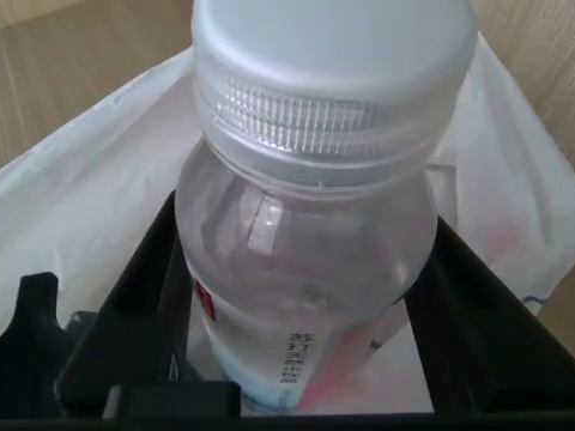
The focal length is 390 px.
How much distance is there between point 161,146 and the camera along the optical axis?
19.7cm

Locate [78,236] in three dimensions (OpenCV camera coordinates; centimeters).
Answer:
(-10.4, 1.0, 18.6)

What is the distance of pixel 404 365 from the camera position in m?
0.202

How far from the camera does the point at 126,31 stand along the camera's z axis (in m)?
0.383

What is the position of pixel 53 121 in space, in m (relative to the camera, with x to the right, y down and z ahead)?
(-0.188, -0.076, 0.299)

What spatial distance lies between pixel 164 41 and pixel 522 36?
0.981 feet

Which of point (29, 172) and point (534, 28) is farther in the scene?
point (534, 28)

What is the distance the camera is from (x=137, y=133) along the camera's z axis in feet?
0.612

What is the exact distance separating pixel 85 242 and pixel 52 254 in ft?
0.053

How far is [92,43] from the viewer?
1.206 ft

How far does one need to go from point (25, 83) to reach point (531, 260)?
1.358 ft

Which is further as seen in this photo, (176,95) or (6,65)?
(6,65)

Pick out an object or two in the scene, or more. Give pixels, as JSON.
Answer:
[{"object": "bottle", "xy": [318, 228]}, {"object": "bag", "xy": [54, 216]}]

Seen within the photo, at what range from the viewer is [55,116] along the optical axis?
0.302 m

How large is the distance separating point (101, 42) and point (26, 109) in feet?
0.357

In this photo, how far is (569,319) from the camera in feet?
0.737

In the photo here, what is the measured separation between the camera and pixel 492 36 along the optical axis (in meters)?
0.255

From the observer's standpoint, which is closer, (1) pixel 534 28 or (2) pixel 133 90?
(2) pixel 133 90
